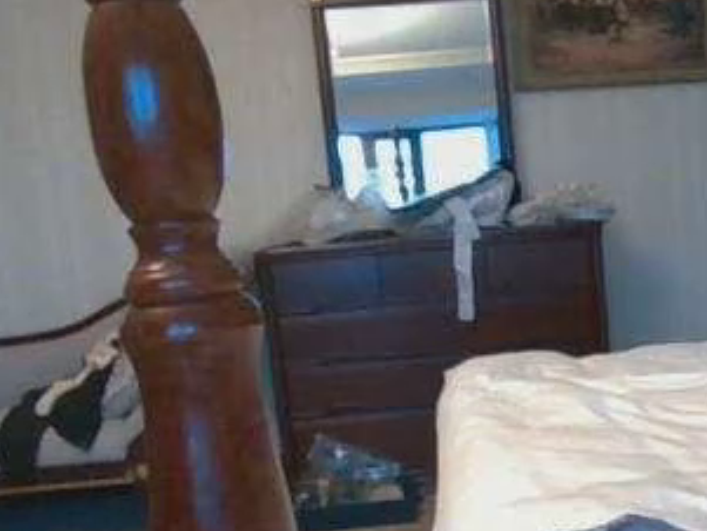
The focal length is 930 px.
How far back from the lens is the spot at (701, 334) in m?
around 3.55 meters
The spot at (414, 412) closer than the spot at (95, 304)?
yes
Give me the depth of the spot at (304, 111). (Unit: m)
around 3.65 meters
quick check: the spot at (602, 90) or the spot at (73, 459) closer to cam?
the spot at (73, 459)
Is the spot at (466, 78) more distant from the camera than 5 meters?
no
